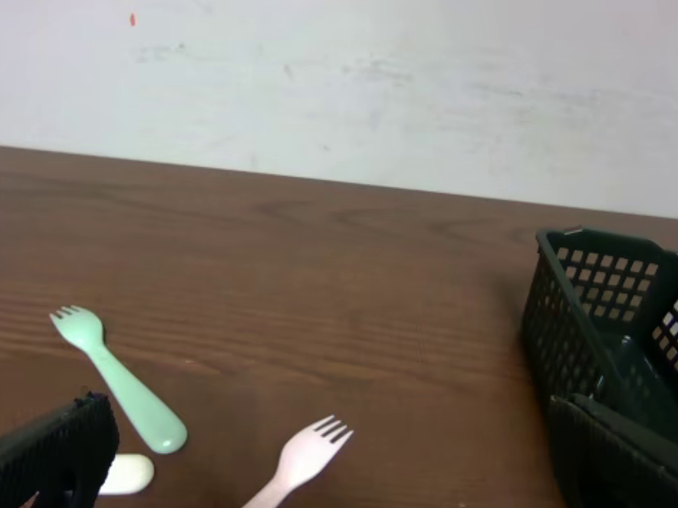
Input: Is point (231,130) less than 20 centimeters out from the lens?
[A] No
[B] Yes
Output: A
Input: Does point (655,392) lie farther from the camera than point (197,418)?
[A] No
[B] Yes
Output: B
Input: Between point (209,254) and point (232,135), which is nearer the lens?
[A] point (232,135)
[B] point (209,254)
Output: B
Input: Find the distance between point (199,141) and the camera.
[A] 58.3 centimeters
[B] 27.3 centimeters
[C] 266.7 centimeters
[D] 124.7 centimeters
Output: A
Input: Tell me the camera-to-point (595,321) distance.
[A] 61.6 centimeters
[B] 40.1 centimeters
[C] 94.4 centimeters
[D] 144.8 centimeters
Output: B
